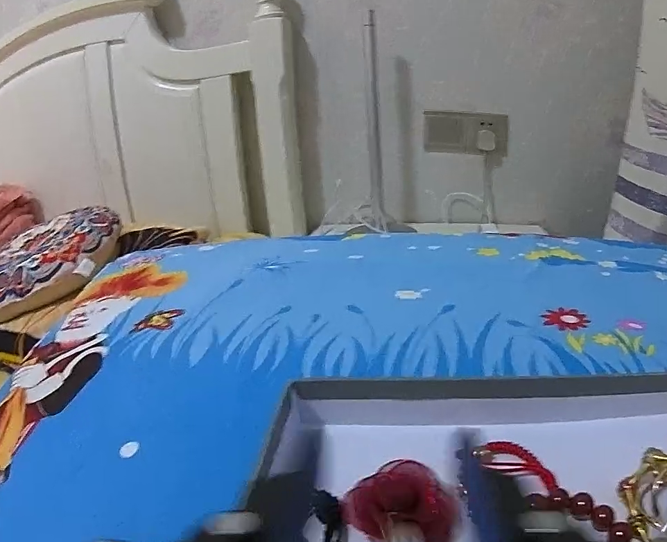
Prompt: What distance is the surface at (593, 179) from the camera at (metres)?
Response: Depth: 0.815 m.

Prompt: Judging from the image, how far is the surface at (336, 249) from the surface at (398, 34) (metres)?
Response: Roughly 0.593 m.

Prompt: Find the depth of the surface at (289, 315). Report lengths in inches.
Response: Maybe 13.1 in.

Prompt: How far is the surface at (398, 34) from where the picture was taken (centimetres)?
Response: The camera is 77.5 cm from the surface at (398, 34).

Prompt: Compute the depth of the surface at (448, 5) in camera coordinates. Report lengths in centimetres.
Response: That's 72.9 cm.

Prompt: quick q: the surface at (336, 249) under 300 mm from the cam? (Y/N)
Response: N.

